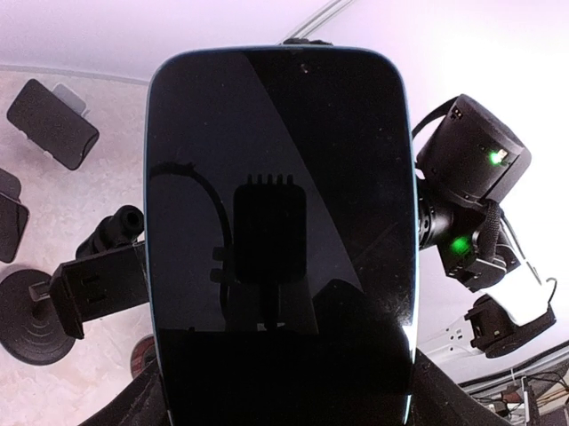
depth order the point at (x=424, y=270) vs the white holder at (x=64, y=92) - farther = point at (x=424, y=270)
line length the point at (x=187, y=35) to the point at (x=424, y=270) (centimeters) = 76.5
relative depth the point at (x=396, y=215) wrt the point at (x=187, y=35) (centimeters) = -49.7
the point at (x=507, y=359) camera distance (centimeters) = 58.0
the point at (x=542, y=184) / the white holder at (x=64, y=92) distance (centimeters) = 87.6
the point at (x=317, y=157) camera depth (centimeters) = 7.6
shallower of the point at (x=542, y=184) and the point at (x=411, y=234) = point at (x=411, y=234)
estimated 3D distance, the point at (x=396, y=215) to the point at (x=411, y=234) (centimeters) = 0.6
